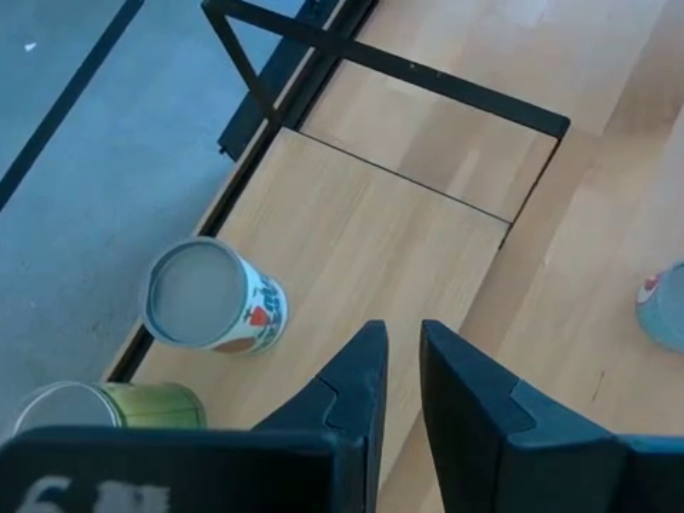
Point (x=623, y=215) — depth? 36.0 cm
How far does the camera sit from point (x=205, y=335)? 26.4 cm
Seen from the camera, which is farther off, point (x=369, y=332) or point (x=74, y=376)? Point (x=74, y=376)
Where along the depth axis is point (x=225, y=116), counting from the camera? 143.6 cm
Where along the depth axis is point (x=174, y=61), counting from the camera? 153.2 cm
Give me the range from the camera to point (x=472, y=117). 40.6 cm
